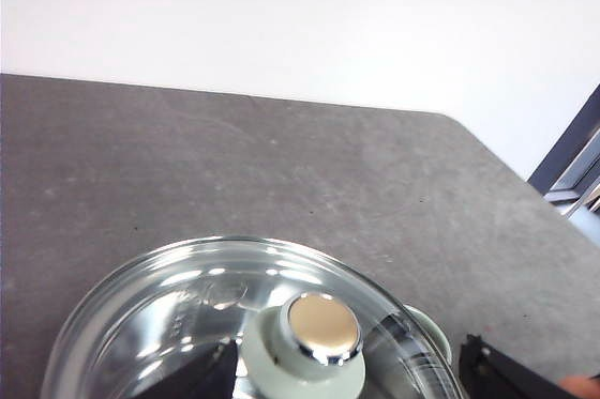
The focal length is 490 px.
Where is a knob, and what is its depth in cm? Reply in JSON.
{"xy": [313, 339], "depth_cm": 24.4}
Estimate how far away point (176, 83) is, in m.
0.742
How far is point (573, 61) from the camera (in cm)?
125.3
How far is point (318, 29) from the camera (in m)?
0.807
